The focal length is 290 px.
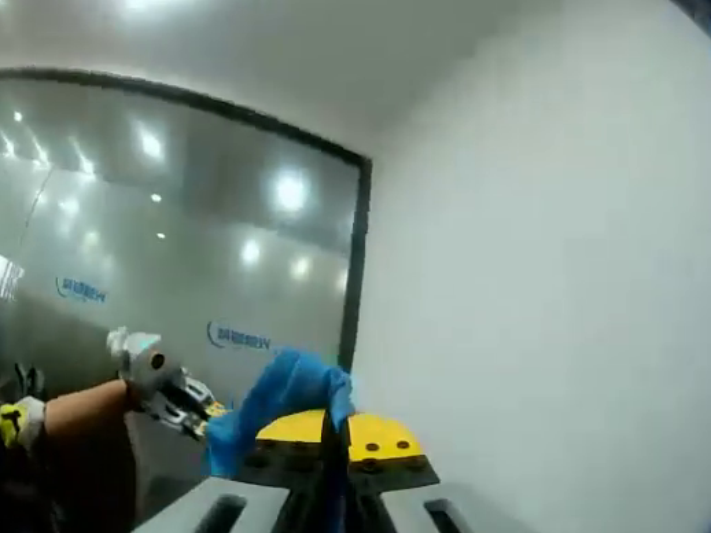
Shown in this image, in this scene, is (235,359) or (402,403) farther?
(235,359)

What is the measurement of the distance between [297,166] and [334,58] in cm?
54.9

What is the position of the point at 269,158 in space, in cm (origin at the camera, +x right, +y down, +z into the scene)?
(-39.3, -50.4, 124.0)

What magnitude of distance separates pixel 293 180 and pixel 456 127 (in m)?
0.75

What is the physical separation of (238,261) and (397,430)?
1.07 m

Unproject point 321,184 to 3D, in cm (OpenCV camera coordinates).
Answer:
(-16.0, -39.6, 135.6)

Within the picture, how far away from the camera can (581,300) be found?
0.47 m

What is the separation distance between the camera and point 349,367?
3.722 ft

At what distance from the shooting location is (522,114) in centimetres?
69.6

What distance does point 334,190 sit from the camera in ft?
4.54

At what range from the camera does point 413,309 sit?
36.74 inches

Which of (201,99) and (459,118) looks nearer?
(459,118)

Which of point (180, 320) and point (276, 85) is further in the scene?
point (276, 85)

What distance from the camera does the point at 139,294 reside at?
816 millimetres

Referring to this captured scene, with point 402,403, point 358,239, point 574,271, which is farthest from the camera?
point 358,239

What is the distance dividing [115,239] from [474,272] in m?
1.22

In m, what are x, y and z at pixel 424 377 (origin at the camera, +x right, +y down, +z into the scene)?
(0.207, 0.324, 0.794)

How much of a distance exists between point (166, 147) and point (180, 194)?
0.837 feet

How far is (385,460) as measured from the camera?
0.233 ft

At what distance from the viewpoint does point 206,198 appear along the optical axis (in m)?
1.04

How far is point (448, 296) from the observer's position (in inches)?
32.23

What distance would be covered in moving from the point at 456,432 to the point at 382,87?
135.3 cm

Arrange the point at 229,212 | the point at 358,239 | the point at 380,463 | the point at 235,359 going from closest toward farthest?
the point at 380,463
the point at 235,359
the point at 229,212
the point at 358,239
